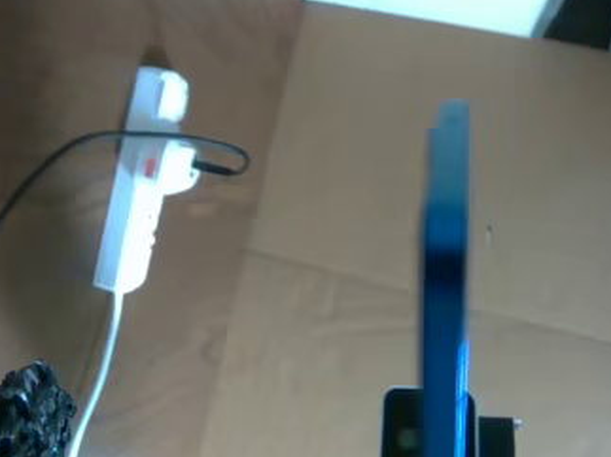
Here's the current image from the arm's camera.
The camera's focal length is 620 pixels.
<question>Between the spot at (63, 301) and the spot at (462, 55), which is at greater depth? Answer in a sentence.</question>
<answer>Given the spot at (63, 301) and the spot at (462, 55), the farther one from the lens is the spot at (462, 55).</answer>
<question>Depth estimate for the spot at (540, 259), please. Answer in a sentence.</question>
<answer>The spot at (540, 259) has a depth from the camera of 86.3cm.</answer>
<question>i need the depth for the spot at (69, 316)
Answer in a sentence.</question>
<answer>The spot at (69, 316) has a depth from the camera of 54.7cm.</answer>
